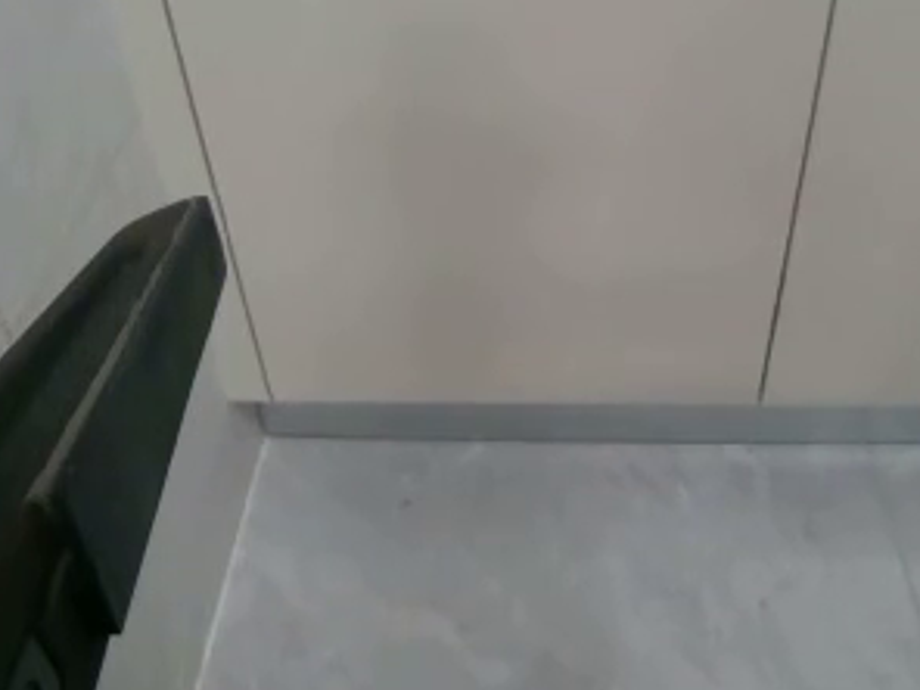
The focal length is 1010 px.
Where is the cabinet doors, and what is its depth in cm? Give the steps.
Location: (498, 41)
Edge pixels: (184, 51), (818, 51)
Size in the image = 818 - 184 = 634 px
True size ≈ 38.0 cm
Distance from the camera = focal length · true size / size in the image = 1010 · 38.0 / 634 = 60.5 cm
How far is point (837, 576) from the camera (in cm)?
80.5
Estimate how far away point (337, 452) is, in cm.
89.2
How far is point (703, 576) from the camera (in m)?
0.81
